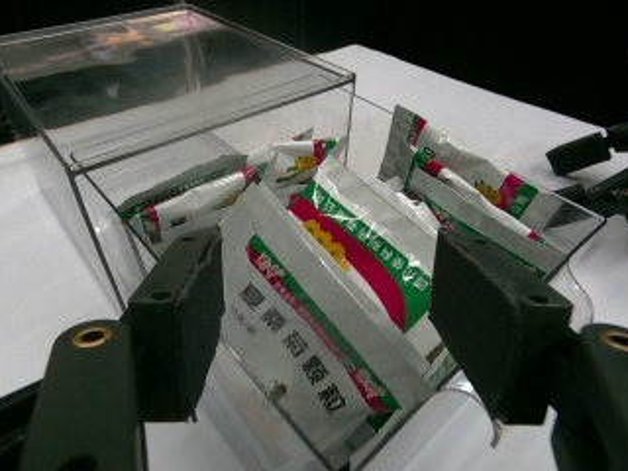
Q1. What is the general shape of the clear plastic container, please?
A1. It is a rectangular box shape with an open front section.

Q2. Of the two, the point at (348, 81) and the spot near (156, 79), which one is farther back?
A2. The spot near (156, 79)

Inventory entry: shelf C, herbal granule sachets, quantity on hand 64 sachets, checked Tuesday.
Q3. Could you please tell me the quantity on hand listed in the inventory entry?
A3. 64 sachets

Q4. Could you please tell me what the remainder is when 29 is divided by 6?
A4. The remainder is 5.

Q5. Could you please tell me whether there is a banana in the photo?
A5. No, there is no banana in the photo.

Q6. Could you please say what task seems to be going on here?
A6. The gripper seems to be reaching to pick a sachet out of a clear container.

